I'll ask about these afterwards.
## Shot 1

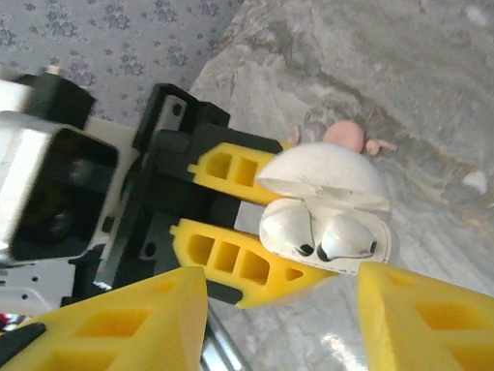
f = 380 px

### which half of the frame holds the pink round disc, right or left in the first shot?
Right.

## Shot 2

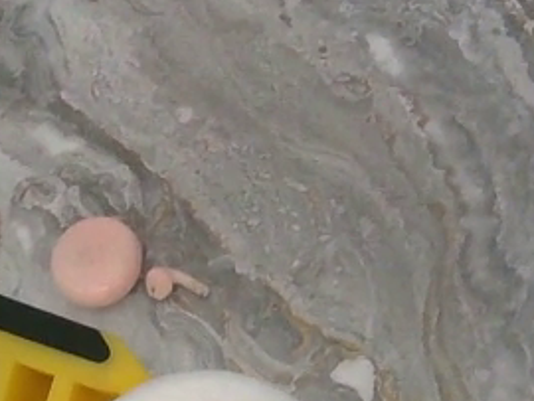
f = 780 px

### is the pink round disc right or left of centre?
Left.

